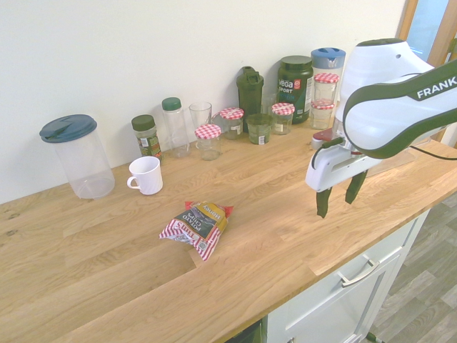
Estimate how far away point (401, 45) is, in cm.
40.4
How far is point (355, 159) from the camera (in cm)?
53.9
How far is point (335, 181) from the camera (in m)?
0.535
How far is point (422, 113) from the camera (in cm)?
31.1
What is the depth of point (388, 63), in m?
0.411
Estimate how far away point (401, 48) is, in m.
0.402
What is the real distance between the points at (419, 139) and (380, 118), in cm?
6.6
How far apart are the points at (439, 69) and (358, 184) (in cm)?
34.7
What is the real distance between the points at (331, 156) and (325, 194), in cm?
9.9
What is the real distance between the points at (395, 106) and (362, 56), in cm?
13.9
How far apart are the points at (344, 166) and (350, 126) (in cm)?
16.4
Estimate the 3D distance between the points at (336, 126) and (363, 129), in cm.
14.7
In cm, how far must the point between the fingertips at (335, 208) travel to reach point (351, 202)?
4.1
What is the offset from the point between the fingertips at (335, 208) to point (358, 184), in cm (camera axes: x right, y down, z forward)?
3.9, -5.4, -2.4
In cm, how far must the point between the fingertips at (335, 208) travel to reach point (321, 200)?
7.4
